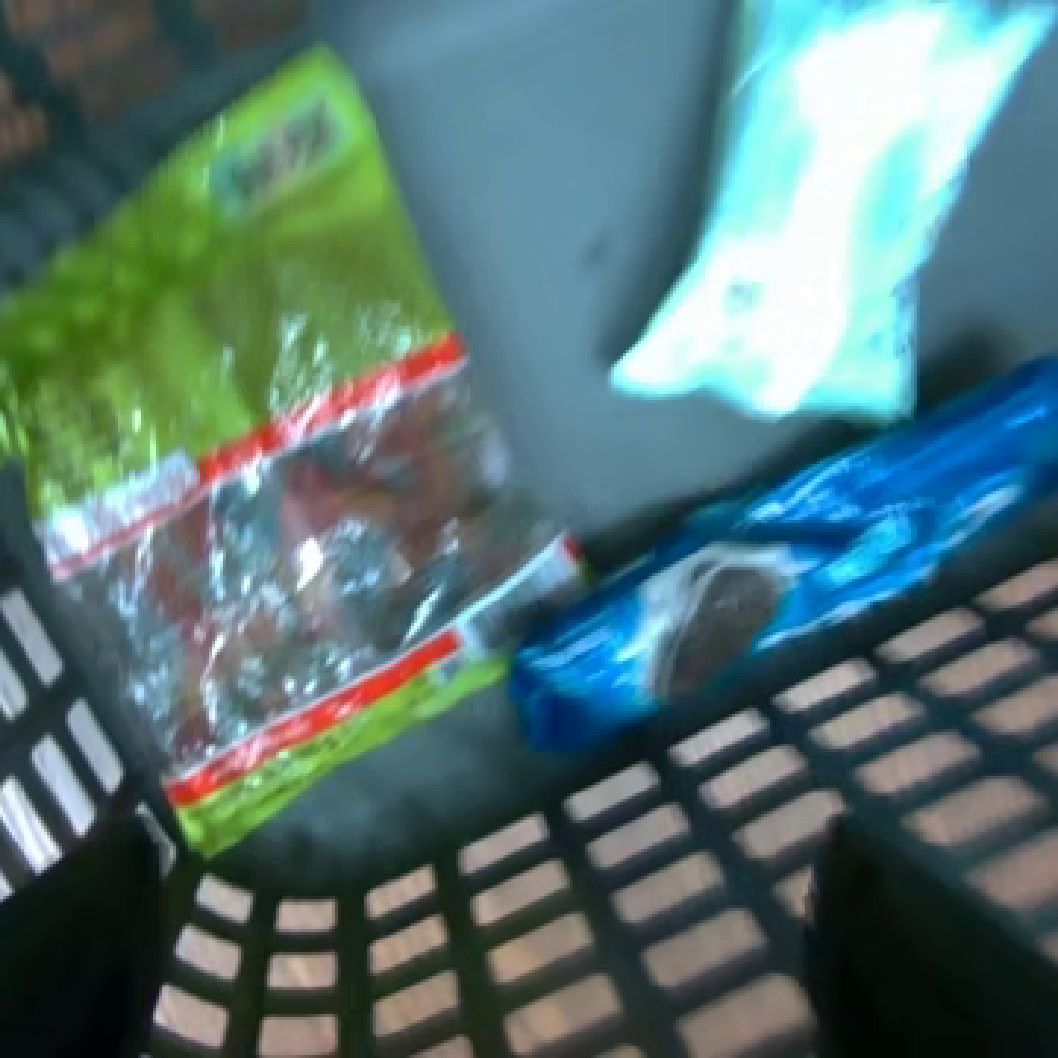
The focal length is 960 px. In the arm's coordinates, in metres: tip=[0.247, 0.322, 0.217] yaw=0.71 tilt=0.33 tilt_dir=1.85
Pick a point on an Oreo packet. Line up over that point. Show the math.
Oreo packet: at (806, 553)
Spot straight below the gripper: (382, 559)
Offset right in the image ≈ 0.120 m
Offset up in the image ≈ 0.001 m
Image right, in the arm's axes = (cos(yaw), sin(yaw)) = (cos(0.71), sin(0.71)) = (0.758, 0.652)
Image up, in the arm's axes = (-sin(yaw), cos(yaw)) = (-0.652, 0.758)
Move = offset right × image right + offset up × image up = 0.120 × (0.758, 0.652) + 0.001 × (-0.652, 0.758) = (0.090, 0.079) m
Goal = tip + move = (0.247, 0.322) + (0.090, 0.079) = (0.337, 0.401) m
Distance to move = √(0.090² + 0.079²) = 0.120 m
Lined up already (within 0.02 m)? 0.120 ≥ 0.02, so no
